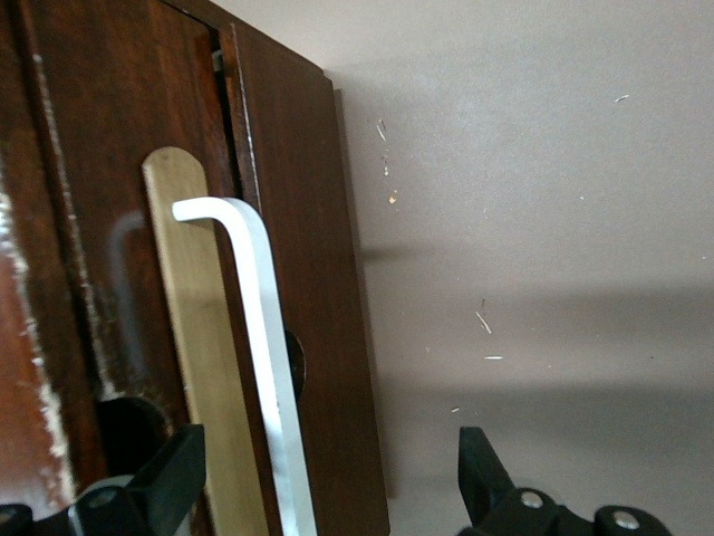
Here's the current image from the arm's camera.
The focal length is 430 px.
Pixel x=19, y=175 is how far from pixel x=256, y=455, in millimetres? ~136 mm
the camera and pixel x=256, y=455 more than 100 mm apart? yes
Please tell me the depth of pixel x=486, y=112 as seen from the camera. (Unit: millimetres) ~260 mm
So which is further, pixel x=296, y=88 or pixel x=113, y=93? pixel x=296, y=88
